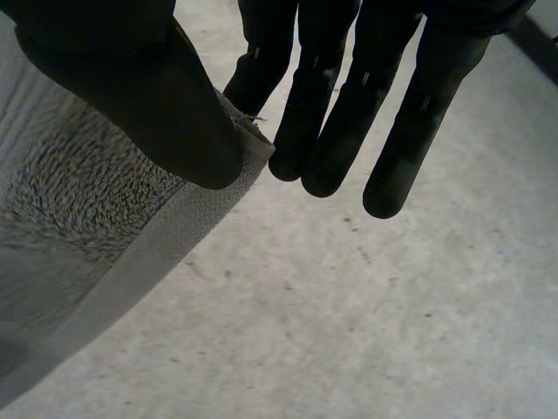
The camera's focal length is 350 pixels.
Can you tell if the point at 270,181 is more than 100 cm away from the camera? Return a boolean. False
